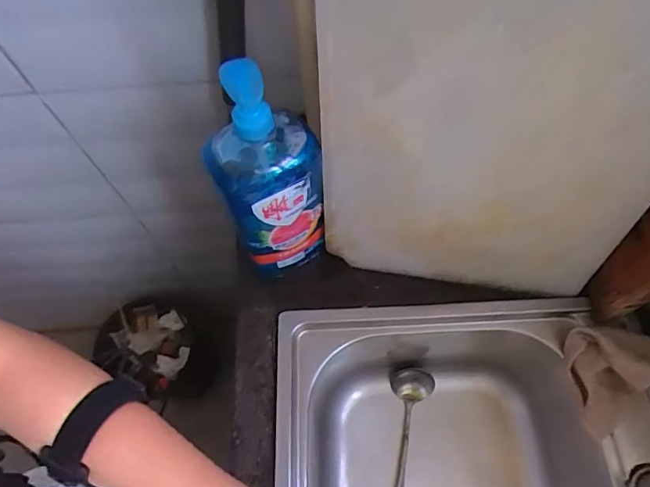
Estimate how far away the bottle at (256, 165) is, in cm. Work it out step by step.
Endpoints: (222, 64), (311, 259)
Physical span: about 22.8 cm
Span in the image = sqrt((311 - 222)^2 + (259 - 64)^2) = 214 px
Focal length: about 480 px
Depth = focal length * physical span / span in the image = 480 * 22.8 / 214 = 51.1 cm
